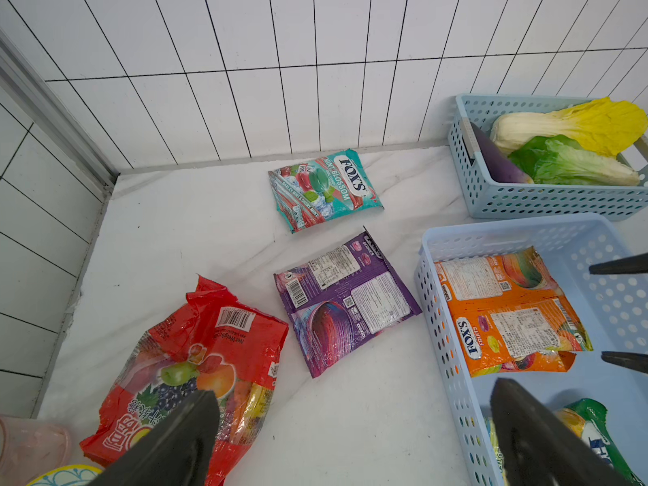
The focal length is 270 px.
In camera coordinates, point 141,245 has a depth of 41.3 centimeters.
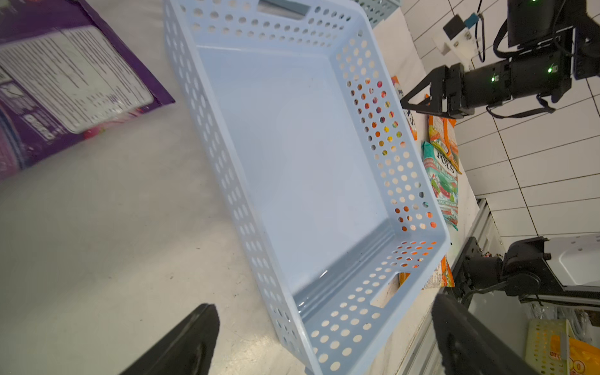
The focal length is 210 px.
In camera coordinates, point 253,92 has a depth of 25.8 centimeters.
